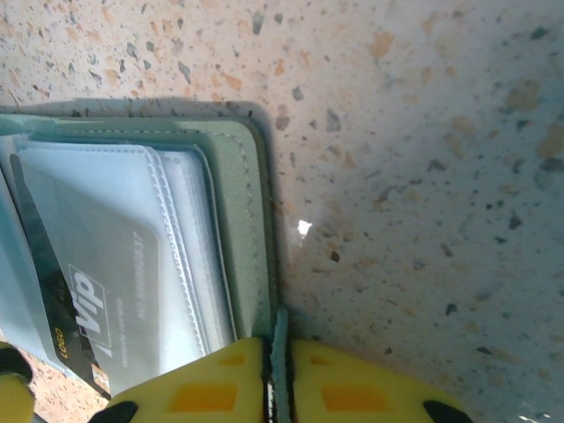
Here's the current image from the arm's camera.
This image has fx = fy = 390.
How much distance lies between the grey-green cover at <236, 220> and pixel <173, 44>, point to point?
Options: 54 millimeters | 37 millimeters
37 millimeters

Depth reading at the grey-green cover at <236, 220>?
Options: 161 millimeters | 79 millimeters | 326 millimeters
79 millimeters

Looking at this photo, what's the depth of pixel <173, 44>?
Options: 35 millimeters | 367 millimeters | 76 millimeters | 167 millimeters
76 millimeters

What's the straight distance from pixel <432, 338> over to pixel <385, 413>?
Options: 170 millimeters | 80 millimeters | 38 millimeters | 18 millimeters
18 millimeters

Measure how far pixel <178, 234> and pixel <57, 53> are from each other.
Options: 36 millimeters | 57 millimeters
57 millimeters

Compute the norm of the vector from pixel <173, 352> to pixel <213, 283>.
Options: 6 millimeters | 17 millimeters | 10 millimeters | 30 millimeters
30 millimeters

